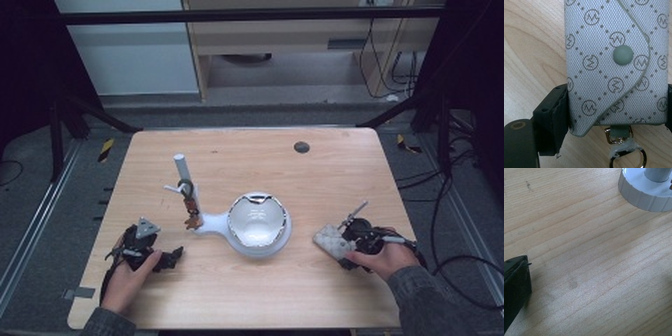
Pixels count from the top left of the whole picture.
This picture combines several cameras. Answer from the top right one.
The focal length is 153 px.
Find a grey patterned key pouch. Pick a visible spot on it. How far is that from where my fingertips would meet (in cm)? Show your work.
Where the fingertips would meet: pixel (616, 92), depth ≈ 11.2 cm
Grey patterned key pouch: pixel (617, 59), depth ≈ 7.2 cm
Forward = object depth - fingertip depth = 7.2 - 11.2 = -4.0 cm
Right of the fingertips ≈ -0.3 cm
Down from the fingertips ≈ -1.8 cm
Distance = √(forward² + right² + down²) = √((-4.0)² + (-0.3)² + (-1.8)²) = 4.4 cm
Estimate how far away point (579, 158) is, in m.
0.113
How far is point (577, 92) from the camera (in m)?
0.077
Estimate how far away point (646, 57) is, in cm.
7.2
